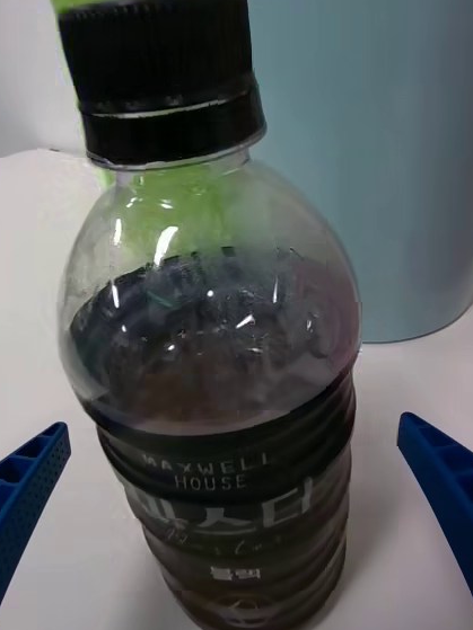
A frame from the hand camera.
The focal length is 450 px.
<question>Quick one: the surface at <470, 605> or the bottle at <216, 393>, which is farther out from the camera?</question>
<answer>the surface at <470, 605></answer>
<question>What's the depth of the surface at <439, 201> in this frame, in cm? Round it. Say it as you would aloud.</question>
<answer>twenty-one centimetres</answer>
<question>So how far away from us is the surface at <252, 384> in this picture, in cm? Round it. Say it as you would aloud.</question>
<answer>eight centimetres</answer>
<question>Which is nearer to us in this shot, the surface at <368, 286> or the surface at <107, 444>?</question>
<answer>the surface at <107, 444></answer>
